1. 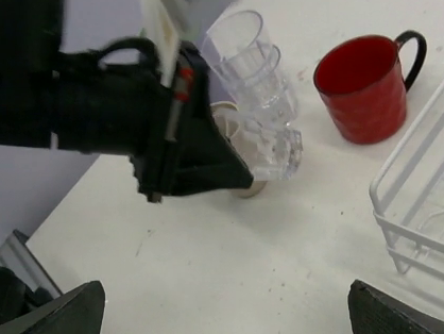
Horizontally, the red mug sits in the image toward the right.
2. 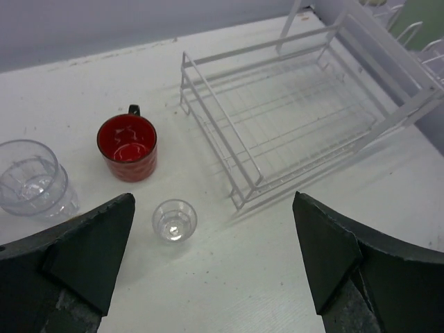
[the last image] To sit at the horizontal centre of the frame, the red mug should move right.
